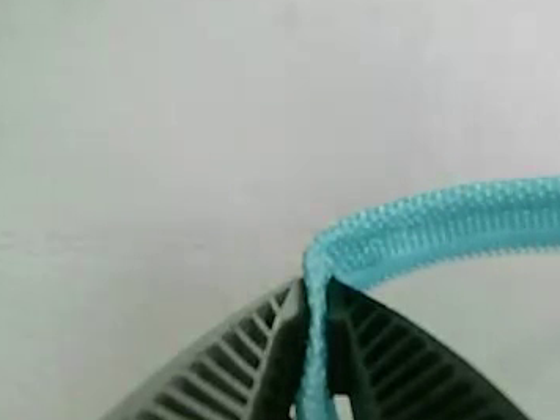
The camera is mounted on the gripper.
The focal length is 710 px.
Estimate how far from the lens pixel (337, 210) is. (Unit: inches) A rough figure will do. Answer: The camera is 13in from pixel (337, 210).
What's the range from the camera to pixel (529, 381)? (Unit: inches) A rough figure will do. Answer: Depth: 11in.
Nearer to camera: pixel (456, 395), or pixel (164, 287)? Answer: Looks like pixel (456, 395).
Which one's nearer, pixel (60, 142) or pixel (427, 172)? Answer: Pixel (427, 172), it seems.
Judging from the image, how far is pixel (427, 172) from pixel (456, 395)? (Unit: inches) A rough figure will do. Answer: Somewhere around 9in.
